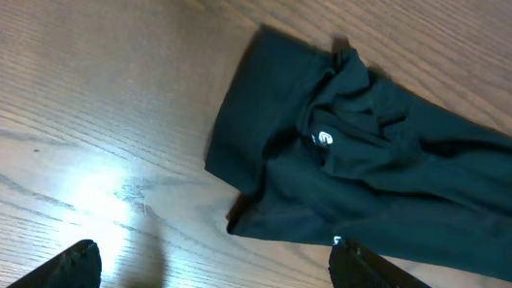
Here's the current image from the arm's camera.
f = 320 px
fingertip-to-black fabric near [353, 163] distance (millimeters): 316
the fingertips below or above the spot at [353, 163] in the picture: below
